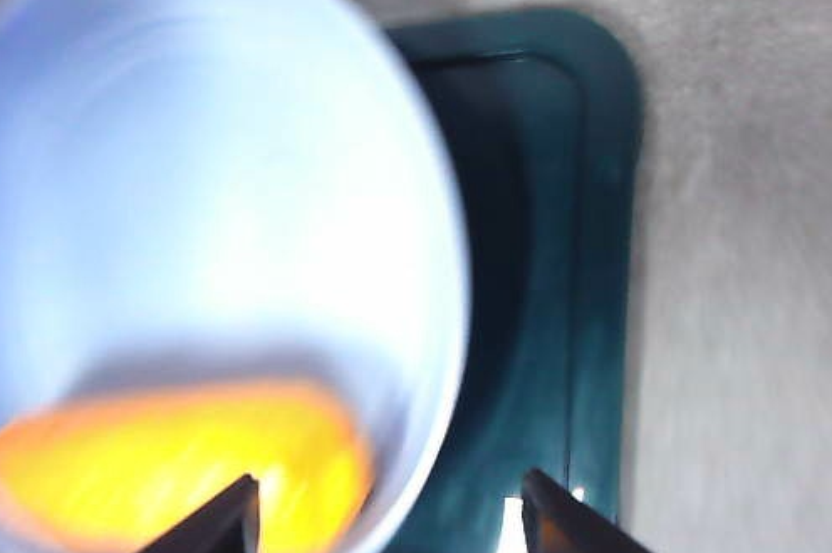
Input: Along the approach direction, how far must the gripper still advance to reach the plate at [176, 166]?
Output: around 14.0 cm
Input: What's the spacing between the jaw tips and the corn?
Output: around 9.6 cm
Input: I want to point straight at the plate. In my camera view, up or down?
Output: up
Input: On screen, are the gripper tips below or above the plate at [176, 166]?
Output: below
